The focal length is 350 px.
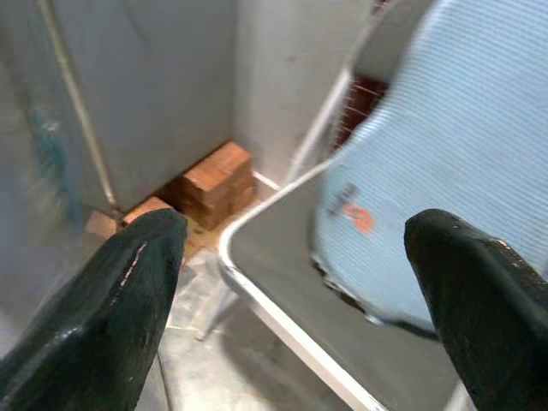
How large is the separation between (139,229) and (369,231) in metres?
0.434

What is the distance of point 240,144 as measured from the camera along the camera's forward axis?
3.434ft

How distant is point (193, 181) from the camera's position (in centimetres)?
90.0

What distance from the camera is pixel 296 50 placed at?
0.795 m

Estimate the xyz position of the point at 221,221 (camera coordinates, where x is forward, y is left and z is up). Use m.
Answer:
(1.042, 0.153, -0.062)

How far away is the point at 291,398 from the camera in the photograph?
0.797 metres

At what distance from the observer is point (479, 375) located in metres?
0.071

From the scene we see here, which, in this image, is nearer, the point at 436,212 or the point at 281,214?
the point at 436,212

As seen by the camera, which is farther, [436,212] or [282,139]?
[282,139]

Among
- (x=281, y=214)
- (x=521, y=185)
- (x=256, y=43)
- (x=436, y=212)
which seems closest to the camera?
(x=436, y=212)

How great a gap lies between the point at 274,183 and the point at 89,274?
1.007 metres

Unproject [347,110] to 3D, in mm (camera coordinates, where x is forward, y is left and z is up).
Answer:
(754, -164, 197)

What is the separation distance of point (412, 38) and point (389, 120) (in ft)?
0.460

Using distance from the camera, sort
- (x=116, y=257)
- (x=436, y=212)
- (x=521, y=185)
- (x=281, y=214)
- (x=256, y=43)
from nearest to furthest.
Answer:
(x=116, y=257)
(x=436, y=212)
(x=521, y=185)
(x=281, y=214)
(x=256, y=43)

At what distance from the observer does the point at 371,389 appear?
0.435 metres

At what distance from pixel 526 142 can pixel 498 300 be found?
440 millimetres

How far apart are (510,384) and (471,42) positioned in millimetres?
471

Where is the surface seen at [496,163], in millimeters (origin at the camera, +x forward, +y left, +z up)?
(422, -277, 46)

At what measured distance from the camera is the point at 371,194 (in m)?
0.481

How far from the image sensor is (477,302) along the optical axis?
0.070 m

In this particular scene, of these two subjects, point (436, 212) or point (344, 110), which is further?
point (344, 110)

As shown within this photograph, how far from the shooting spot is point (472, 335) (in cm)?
7.3

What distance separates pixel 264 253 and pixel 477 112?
35.0 centimetres
